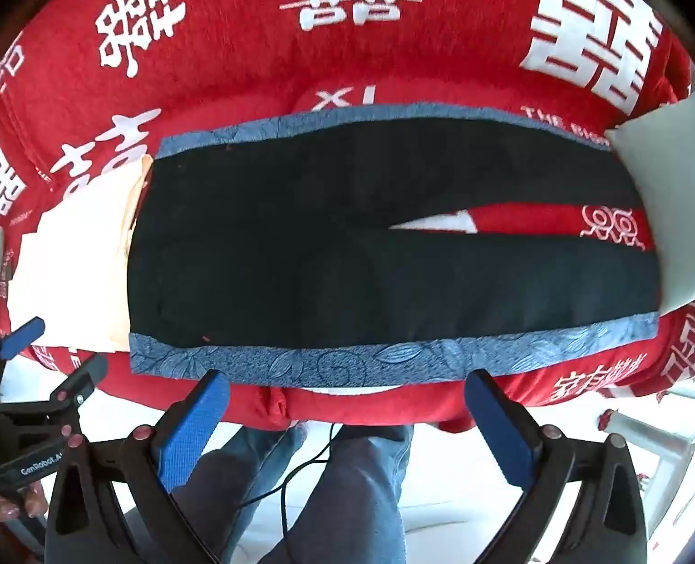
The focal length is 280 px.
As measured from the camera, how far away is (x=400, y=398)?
11.47 inches

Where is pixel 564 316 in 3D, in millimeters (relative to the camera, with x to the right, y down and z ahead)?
(249, 37, 249)

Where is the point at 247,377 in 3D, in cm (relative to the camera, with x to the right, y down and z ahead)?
(-11.0, 10.5, 28.1)

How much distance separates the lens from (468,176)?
0.296 meters

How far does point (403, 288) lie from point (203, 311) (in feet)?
0.716

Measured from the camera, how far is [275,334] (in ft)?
0.914

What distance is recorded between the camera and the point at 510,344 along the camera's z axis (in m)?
0.252

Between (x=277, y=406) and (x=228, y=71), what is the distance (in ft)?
1.630

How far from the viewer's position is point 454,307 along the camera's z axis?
25.9 centimetres

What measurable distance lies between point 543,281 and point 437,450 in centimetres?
73.8

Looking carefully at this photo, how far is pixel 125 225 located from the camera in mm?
320

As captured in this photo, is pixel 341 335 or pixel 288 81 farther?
pixel 288 81

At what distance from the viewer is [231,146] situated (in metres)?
0.333

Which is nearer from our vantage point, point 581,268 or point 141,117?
point 581,268

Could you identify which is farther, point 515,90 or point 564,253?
point 515,90

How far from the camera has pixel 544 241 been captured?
10.43 inches

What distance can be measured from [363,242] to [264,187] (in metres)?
0.147

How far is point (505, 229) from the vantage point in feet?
0.938

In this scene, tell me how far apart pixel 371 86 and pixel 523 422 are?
0.458 m

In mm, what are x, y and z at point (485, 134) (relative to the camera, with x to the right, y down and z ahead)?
(187, -202, 308)

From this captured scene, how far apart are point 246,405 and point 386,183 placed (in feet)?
1.038
